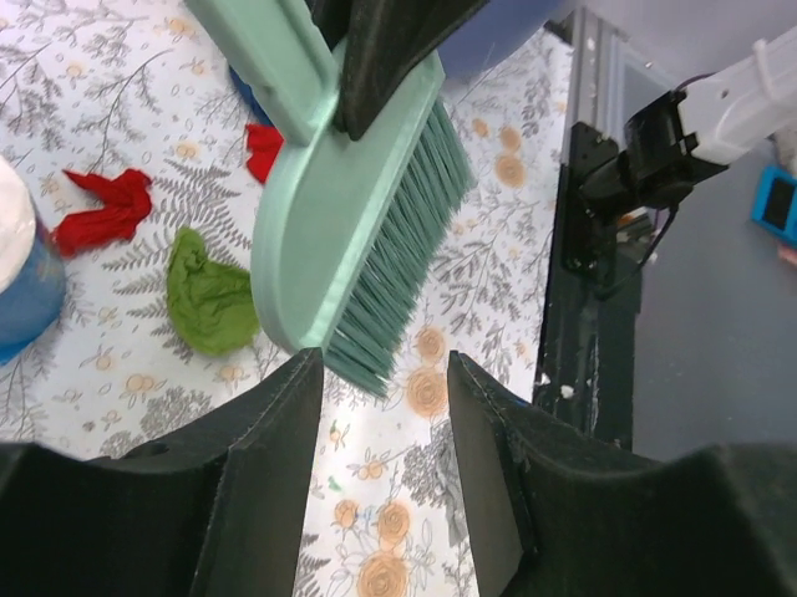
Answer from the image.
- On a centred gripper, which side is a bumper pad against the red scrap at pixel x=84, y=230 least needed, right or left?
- Right
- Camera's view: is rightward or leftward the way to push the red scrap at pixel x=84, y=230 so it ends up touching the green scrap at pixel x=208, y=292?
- Rightward
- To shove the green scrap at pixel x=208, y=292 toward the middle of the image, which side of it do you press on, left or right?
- Left
